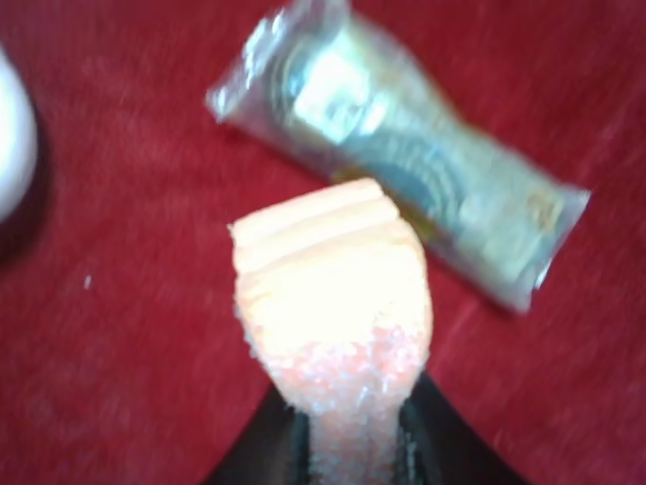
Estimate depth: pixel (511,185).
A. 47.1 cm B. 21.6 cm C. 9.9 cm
B
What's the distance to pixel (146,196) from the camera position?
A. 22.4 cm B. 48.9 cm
A
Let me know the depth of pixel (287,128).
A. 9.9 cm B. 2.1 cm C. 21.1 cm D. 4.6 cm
C
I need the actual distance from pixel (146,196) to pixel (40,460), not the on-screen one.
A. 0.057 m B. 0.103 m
B
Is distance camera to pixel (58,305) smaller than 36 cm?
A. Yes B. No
A
